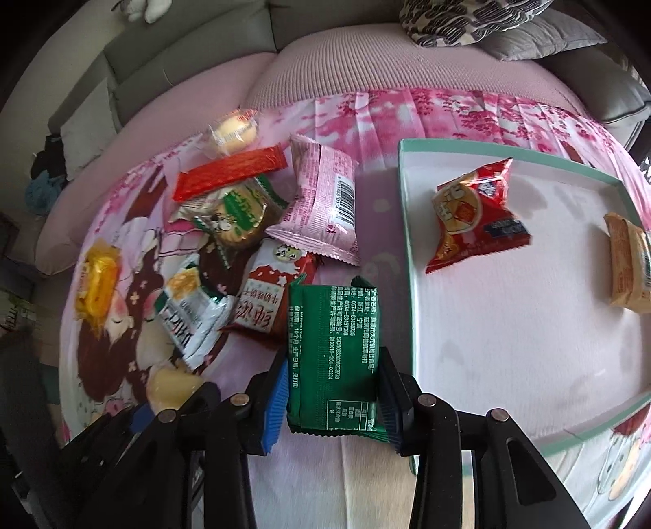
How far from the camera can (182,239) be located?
225 millimetres

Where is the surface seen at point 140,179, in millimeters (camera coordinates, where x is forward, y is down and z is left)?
(300, -180, 317)

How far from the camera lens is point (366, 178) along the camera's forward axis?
0.657ft

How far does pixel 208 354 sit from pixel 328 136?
0.787ft

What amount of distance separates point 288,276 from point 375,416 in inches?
3.89

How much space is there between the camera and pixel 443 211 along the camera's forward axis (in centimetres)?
13.2

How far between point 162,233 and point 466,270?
0.975 ft

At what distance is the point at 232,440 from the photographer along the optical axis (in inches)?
2.28

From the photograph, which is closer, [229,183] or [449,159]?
[449,159]

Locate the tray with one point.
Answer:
[412,243]

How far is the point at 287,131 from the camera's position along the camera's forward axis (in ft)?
0.821

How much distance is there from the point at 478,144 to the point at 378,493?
0.270m

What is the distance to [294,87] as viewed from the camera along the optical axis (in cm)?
31.1

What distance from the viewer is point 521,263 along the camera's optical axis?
0.477ft

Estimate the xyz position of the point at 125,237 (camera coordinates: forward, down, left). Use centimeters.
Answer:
(24.3, -6.5, 26.8)

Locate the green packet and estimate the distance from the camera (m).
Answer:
[334, 358], 0.103 m

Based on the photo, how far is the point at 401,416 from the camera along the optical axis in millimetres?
71

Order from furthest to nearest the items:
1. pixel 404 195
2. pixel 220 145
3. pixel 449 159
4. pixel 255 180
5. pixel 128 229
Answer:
pixel 128 229 > pixel 220 145 > pixel 255 180 > pixel 449 159 > pixel 404 195
